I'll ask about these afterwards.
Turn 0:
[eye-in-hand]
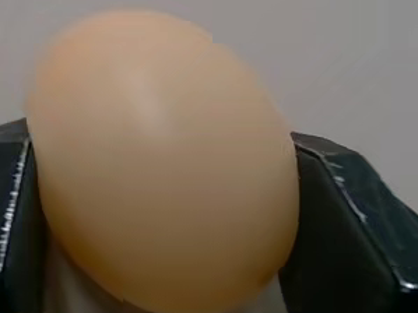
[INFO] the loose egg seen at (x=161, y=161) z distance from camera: 0.073 m
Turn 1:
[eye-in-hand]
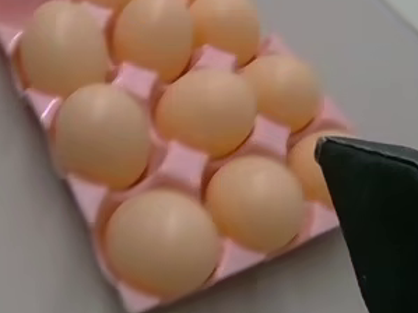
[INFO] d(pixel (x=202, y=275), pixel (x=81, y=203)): 0.051 m
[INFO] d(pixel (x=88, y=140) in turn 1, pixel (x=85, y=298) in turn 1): 0.062 m
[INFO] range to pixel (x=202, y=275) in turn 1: 0.202 m
